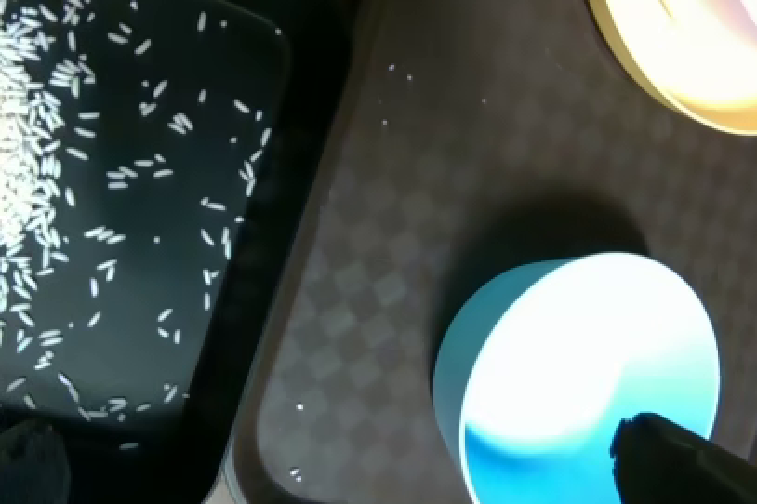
Prompt: How far forward of the tool tip is the light blue bowl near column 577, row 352, along the tool axis?
Response: roughly 15.1cm

Prompt: Is the light blue bowl further left than the gripper is?
Response: no

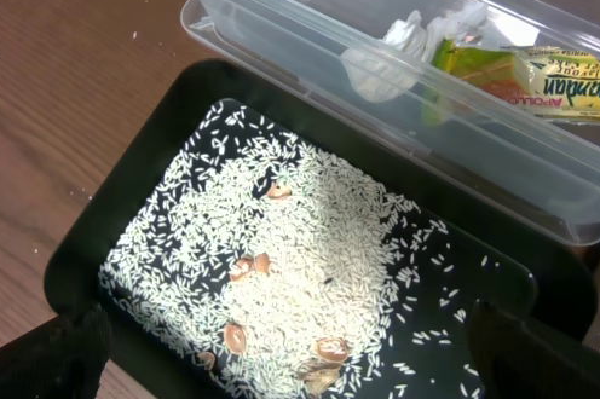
Prompt: How far forward of the tool tip is the black tray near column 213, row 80, along the tool axis?
Response: roughly 20.5cm

Prompt: Is the black tray further left than the gripper is?
Response: yes

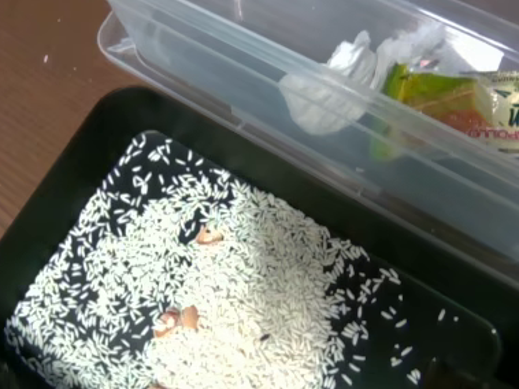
Prompt: How far forward of the tool tip is the black tray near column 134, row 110, along the tool axis?
Response: roughly 20.5cm

Prompt: Is the black tray further left than the gripper is?
Response: yes

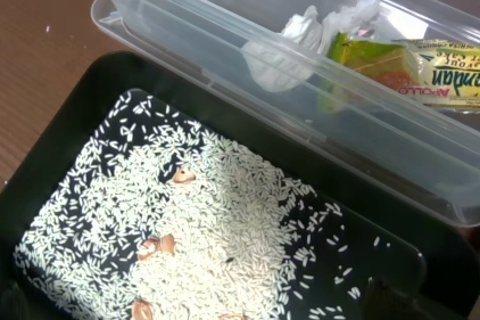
Prompt: How far forward of the tool tip is the black tray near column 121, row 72, along the tool axis?
Response: roughly 20.5cm

Prompt: Is the black tray further left than the gripper is?
Response: yes

